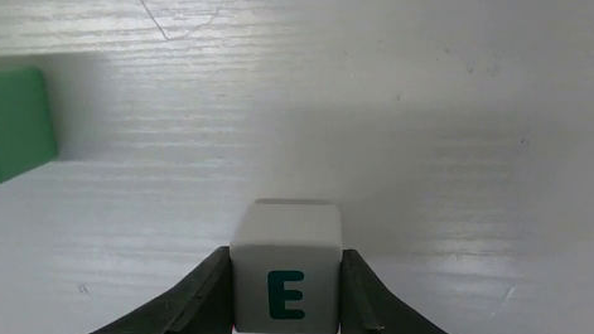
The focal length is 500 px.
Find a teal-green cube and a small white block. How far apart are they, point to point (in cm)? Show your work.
Teal-green cube: at (5, 114), depth ≈ 13.5 cm
Small white block: at (288, 242), depth ≈ 13.2 cm
Gap in the image plane ≈ 8.6 cm
Depth gap = 13.5 − 13.2 = 0.3 cm
Total distance = √(gap in the image plane² + depth gap²) = √(8.6² + 0.3²) = 8.6 cm
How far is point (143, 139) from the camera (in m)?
0.156
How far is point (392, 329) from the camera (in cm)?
8.6
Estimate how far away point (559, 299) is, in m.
0.166
